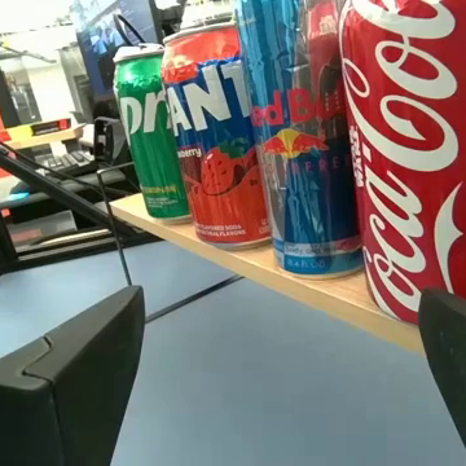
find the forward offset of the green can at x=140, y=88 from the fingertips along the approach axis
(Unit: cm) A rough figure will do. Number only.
25
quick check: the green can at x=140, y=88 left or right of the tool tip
left
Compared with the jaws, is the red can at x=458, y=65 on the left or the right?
right
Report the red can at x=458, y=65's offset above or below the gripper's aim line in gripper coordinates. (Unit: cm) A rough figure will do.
up: 6
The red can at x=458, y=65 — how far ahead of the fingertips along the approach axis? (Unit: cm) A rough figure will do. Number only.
4
